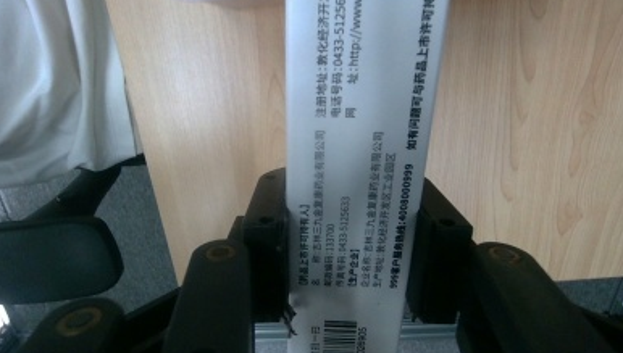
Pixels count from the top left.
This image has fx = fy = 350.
how far away is the spot at pixel (171, 95) from the camera in this shot
Give it in cm. Reply in plain English.
=> 30.3 centimetres or so.
Distance of the spot at pixel (102, 55) from camera < 70 centimetres?
=> yes
Kindly provide the distance between the spot at pixel (171, 95) and the spot at pixel (310, 158). Give it in cm. Reply in plain English.
=> roughly 26.7 centimetres
Estimate the distance between the camera and the spot at pixel (457, 10). Give it in cm. Reply in plain English.
=> Looks like 28.8 centimetres.
Guess how far the spot at pixel (188, 174) is from the lens. Give it in cm. Reply in plain English.
=> Close to 33.1 centimetres.
Along the viewing direction, how far away is the spot at pixel (588, 253) in cm? Reply in plain English.
=> Somewhere near 38.7 centimetres.
